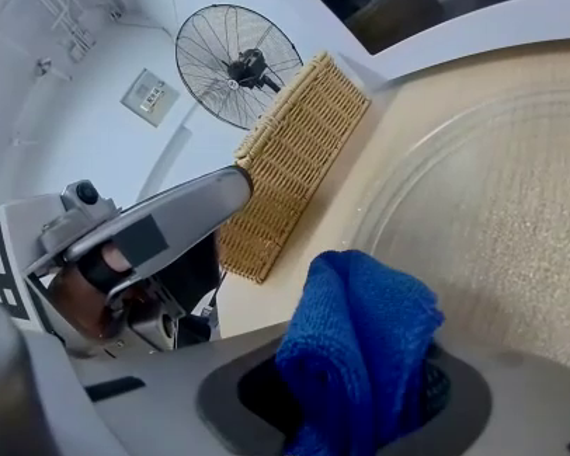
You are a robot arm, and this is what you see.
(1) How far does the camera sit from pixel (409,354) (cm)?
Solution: 6.2 cm.
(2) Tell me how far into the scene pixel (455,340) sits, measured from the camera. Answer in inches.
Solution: 2.5 in.
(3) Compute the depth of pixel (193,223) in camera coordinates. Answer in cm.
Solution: 11.4 cm.
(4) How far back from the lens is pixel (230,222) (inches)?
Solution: 9.6 in.
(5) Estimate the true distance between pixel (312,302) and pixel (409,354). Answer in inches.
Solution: 1.6 in.
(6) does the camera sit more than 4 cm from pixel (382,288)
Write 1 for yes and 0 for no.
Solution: 1
